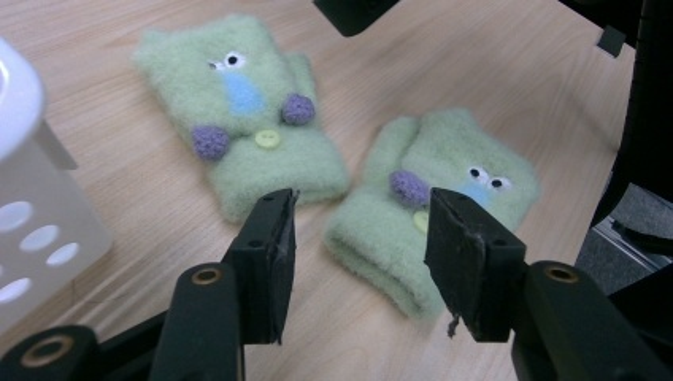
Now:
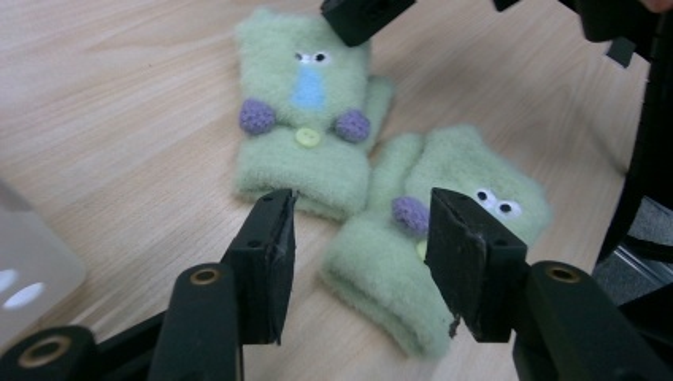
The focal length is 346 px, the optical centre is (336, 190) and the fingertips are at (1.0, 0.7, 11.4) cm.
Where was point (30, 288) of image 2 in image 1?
[69, 246]
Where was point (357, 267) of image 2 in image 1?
[358, 233]
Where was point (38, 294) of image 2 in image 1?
[74, 255]
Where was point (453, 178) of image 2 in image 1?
[447, 156]
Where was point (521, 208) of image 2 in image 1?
[511, 183]
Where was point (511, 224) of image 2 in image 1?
[502, 197]
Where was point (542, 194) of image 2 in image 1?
[531, 171]
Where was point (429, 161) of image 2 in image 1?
[424, 141]
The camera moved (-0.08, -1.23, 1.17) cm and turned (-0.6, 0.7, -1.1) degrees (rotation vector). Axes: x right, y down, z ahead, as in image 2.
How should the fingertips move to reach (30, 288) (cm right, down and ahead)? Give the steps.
In image 1: (69, 246)
Lens distortion: small
With the camera's turn undone = (69, 246) rotated by (0.6, -0.7, 1.1) degrees = (62, 238)
Disparity in y = 238 - 288 = -50 px
Pixels from centre = 238 - 190 = 48 px
Depth = (focal length * move down - pixels from centre * move ahead) / disparity = (346 * (-1.23) - 48 * 1.17) / (-50) = (-425.58 - 56.16) / (-50) = -481.74 / (-50) = 9.6 cm
Right of the camera = (x - centre x) * depth / focal length = (30 - 336) * 9.6 / 346 = -8.5 cm
Down from the camera = (y - centre y) * depth / focal length = (288 - 190) * 9.6 / 346 = 2.7 cm
Offset = (right, down, depth) - fingertips = (-8.5, 2.7, 9.6) - (1.0, 0.7, 11.4) = (-9.5, 2.0, -1.8) cm
Would the fingertips close on that exact spot? no
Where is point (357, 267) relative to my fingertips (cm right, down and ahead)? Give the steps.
In image 1: (358, 233)
Lens distortion: small
With the camera's turn undone = (358, 233) rotated by (0.6, -0.7, 1.1) degrees = (353, 230)
Disparity in y = 230 - 267 = -37 px
Pixels from centre = 230 - 190 = 40 px
Depth = (focal length * move down - pixels from centre * move ahead) / disparity = (346 * (-1.23) - 40 * 1.17) / (-37) = (-425.58 - 46.8) / (-37) = -472.38 / (-37) = 12.8 cm
Right of the camera = (x - centre x) * depth / focal length = (357 - 336) * 12.8 / 346 = 0.8 cm
Down from the camera = (y - centre y) * depth / focal length = (267 - 190) * 12.8 / 346 = 2.8 cm
Offset = (right, down, depth) - fingertips = (0.8, 2.8, 12.8) - (1.0, 0.7, 11.4) = (-0.2, 2.1, 1.4) cm
Would the fingertips close on that exact spot? no
